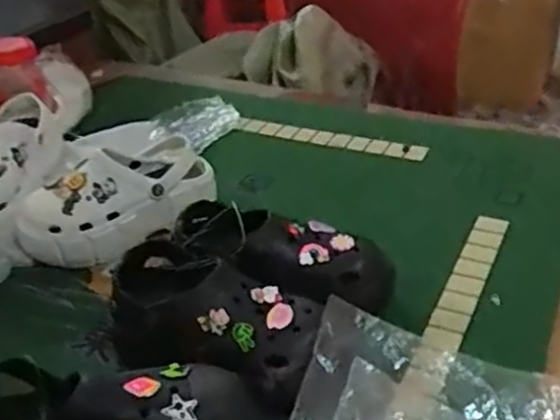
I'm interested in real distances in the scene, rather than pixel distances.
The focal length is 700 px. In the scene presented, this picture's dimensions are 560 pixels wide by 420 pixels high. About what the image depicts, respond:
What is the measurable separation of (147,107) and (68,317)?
53.3 centimetres

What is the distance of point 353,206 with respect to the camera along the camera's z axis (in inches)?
39.33

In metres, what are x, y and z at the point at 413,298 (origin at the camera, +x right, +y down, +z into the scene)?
(0.148, 0.098, 0.773)

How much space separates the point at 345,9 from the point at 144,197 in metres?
0.81

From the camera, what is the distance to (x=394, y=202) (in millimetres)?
996

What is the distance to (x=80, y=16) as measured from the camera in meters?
1.29

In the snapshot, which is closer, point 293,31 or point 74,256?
point 74,256

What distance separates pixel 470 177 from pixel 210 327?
0.49m

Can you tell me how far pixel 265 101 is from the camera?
3.777 feet

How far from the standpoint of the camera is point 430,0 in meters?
1.41

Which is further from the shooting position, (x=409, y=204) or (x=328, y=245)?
(x=409, y=204)

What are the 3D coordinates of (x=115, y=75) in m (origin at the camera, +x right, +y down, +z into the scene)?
(-0.306, -0.251, 1.310)

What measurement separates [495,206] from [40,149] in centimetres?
59.4

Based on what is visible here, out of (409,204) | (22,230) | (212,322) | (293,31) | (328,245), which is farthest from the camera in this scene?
(293,31)

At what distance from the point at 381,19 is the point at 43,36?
2.191ft

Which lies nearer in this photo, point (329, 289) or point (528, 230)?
point (329, 289)

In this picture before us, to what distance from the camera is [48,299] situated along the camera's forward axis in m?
0.78

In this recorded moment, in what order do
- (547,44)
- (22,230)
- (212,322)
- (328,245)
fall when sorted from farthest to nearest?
(547,44) > (22,230) > (328,245) > (212,322)

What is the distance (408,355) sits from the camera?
65.2 cm

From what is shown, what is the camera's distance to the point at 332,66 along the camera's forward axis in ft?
4.82

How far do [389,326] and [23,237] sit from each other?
0.44m

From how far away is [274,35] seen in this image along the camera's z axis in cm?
141.2

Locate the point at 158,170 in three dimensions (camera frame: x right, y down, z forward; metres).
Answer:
(-0.156, -0.051, 0.899)
